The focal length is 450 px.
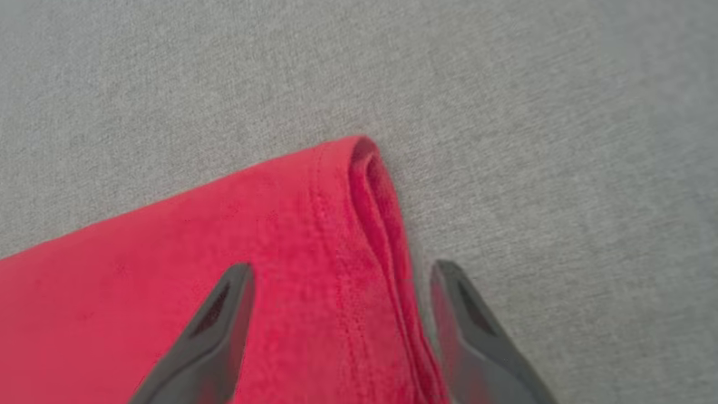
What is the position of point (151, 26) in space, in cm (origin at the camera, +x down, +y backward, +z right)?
(-8.6, -22.1, -10.2)

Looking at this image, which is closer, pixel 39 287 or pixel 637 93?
pixel 637 93

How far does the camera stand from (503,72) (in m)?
0.147

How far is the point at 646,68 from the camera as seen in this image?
0.433 feet

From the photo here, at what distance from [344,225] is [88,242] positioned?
0.411 ft

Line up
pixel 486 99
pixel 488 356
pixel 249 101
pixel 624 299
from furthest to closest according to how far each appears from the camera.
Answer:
pixel 249 101 > pixel 486 99 > pixel 624 299 > pixel 488 356

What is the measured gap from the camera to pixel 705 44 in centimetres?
12.8

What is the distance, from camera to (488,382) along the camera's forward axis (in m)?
0.073

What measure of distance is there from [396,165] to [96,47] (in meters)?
0.190

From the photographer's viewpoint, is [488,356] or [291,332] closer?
[488,356]

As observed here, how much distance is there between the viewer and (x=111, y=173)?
202 millimetres

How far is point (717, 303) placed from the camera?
4.45 inches

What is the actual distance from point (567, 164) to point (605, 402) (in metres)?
0.066

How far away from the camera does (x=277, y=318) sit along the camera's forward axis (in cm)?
14.6

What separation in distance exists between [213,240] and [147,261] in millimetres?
34

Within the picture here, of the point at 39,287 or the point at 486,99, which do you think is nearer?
the point at 486,99

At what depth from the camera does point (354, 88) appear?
0.164 meters

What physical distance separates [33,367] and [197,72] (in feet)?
0.497

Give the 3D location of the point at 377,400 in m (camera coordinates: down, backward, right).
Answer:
(0.058, -0.128, 0.005)

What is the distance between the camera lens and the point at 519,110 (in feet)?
0.467

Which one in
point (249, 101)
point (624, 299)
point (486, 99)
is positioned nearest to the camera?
point (624, 299)

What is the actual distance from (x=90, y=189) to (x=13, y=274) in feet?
0.192

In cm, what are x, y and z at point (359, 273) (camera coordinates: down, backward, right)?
(2.2, -13.8, 0.0)
